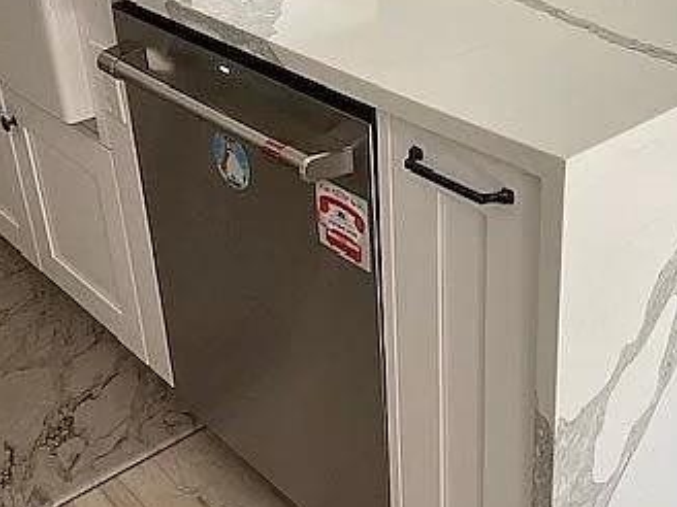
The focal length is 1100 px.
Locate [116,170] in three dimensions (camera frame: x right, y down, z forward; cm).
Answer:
(-38, -14, 189)

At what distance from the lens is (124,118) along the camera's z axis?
1781 millimetres

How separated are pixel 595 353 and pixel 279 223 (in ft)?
1.60

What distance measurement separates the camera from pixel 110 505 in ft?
6.57

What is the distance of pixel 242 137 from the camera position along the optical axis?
1.41 meters

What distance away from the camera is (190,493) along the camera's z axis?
2010 mm

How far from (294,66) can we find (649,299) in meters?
0.49

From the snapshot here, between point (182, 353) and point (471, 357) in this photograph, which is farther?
point (182, 353)

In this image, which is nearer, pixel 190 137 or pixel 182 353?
pixel 190 137

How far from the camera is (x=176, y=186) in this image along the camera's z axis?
1.71 meters

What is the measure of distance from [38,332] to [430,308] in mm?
1396

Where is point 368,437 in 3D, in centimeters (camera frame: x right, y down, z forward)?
(4, 25, 154)

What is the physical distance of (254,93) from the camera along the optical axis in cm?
141

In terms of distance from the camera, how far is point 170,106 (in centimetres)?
162

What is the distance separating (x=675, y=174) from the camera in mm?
1151

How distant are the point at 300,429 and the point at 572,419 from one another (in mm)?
579

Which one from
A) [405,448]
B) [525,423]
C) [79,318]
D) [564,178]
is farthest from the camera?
[79,318]

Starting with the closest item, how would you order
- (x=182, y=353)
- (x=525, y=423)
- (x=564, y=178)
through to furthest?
(x=564, y=178), (x=525, y=423), (x=182, y=353)

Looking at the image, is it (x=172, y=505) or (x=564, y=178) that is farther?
(x=172, y=505)

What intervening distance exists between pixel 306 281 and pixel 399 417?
0.72ft

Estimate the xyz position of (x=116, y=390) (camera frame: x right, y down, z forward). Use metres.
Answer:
(-0.45, 0.28, 2.27)

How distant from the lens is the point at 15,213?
241cm

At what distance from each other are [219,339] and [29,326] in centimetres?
85
